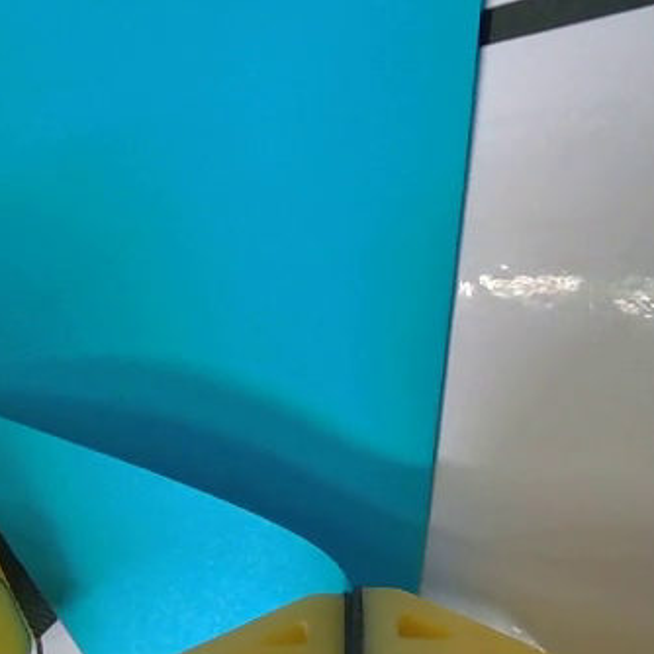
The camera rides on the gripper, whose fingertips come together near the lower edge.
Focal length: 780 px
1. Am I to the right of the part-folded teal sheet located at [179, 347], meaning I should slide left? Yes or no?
Yes
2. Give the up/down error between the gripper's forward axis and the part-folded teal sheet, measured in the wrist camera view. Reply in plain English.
Jog 1.7 cm up.
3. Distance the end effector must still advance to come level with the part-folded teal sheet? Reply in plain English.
4.4 cm in the pointing direction.
